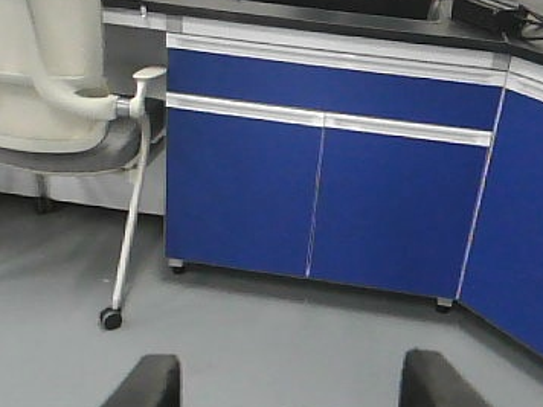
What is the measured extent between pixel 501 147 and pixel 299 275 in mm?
614

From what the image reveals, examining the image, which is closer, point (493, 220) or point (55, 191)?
point (493, 220)

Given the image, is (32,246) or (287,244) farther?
(32,246)

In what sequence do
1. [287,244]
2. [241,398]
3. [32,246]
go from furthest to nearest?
1. [32,246]
2. [287,244]
3. [241,398]

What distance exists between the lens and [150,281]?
2.047 m

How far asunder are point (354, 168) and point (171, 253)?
1.827ft

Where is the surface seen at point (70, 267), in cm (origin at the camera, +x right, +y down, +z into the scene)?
(-54.9, 17.6, 208.8)

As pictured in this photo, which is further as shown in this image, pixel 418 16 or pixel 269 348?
pixel 418 16

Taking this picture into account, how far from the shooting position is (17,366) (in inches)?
66.95

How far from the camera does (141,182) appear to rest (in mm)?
1885

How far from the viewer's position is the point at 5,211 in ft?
7.772

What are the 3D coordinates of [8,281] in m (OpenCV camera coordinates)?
(-0.693, 0.206, 2.017)

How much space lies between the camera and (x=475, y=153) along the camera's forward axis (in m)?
1.775

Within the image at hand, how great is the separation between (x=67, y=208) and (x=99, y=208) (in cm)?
9.7

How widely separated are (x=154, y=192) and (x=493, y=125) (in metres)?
1.024

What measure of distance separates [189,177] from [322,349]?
1.794 ft

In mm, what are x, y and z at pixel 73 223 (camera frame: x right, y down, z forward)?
(-601, 61, 2320)

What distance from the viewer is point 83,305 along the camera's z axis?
1.928 m

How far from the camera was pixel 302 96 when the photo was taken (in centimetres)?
178.8

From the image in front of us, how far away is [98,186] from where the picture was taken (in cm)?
235.5

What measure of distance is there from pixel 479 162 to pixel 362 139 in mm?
282

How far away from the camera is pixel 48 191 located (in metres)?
2.403

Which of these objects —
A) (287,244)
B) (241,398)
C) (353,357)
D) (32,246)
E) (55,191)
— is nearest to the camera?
(241,398)
